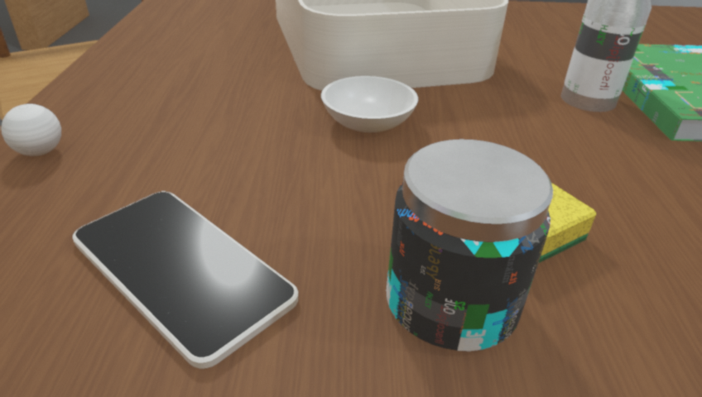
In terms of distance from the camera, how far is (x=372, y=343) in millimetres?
298

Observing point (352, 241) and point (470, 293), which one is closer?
point (470, 293)

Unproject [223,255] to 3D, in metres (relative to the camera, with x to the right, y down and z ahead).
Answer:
(-0.083, 0.037, 0.342)

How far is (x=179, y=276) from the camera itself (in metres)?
0.33

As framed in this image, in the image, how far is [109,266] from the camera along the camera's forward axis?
0.33 metres

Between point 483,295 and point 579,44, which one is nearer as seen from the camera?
point 483,295

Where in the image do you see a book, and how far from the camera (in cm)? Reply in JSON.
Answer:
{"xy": [668, 88], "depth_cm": 53.8}

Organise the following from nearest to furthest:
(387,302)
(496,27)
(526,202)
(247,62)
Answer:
1. (526,202)
2. (387,302)
3. (496,27)
4. (247,62)

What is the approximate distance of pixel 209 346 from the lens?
0.931 feet

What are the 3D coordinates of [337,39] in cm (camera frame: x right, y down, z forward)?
(-1.4, -16.0, 52.8)

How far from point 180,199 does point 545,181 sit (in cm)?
26.7

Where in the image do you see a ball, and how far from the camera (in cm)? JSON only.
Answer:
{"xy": [31, 130], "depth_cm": 41.9}

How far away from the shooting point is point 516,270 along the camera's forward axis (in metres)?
0.26

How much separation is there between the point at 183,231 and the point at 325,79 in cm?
26.3

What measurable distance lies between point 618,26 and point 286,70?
0.35 metres

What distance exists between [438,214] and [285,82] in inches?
14.89

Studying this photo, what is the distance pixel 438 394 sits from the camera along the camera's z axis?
0.27 metres

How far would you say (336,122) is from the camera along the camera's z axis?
20.02 inches

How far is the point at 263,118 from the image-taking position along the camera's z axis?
51.1 cm
